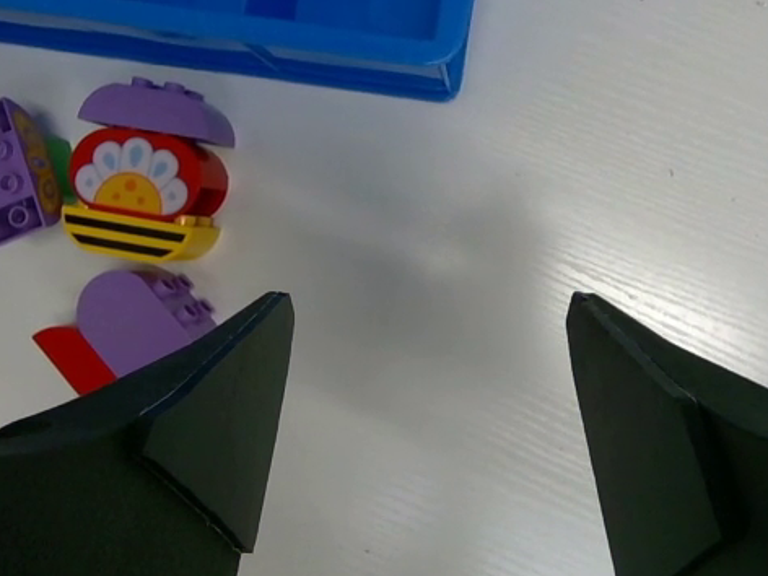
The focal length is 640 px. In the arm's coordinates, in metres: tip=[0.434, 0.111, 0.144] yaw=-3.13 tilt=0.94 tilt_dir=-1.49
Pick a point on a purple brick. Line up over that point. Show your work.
Purple brick: at (2, 168)
Spot straight below the gripper: (461, 287)
Gap right in the image ≈ -0.205 m
Gap up in the image ≈ 0.055 m
Image right, in the arm's axes = (cos(yaw), sin(yaw)) = (cos(-3.13), sin(-3.13)) = (-1.000, -0.012)
Image up, in the arm's axes = (-sin(yaw), cos(yaw)) = (0.012, -1.000)
Move = gap right * image right + gap up * image up = -0.205 * (-1.000, -0.012) + 0.055 * (0.012, -1.000) = (0.206, -0.053) m
Goal = tip + move = (0.434, 0.111) + (0.206, -0.053) = (0.640, 0.058) m
Length of the move = sqrt(0.206^2 + (-0.053)^2) = 0.213 m
Lined up before the move (within 0.02 m)? 0.213 >= 0.02, so no
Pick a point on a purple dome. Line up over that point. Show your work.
Purple dome: at (135, 311)
Spot straight below the gripper: (461, 287)
Gap right in the image ≈ -0.145 m
Gap up in the image ≈ -0.009 m
Image right, in the arm's axes = (cos(yaw), sin(yaw)) = (cos(-3.13), sin(-3.13)) = (-1.000, -0.012)
Image up, in the arm's axes = (-sin(yaw), cos(yaw)) = (0.012, -1.000)
Move = gap right * image right + gap up * image up = -0.145 * (-1.000, -0.012) + (-0.009) * (0.012, -1.000) = (0.145, 0.011) m
Goal = tip + move = (0.434, 0.111) + (0.145, 0.011) = (0.579, 0.122) m
Length of the move = sqrt(0.145^2 + 0.011^2) = 0.145 m
Lined up before the move (within 0.02 m)? 0.145 >= 0.02, so no
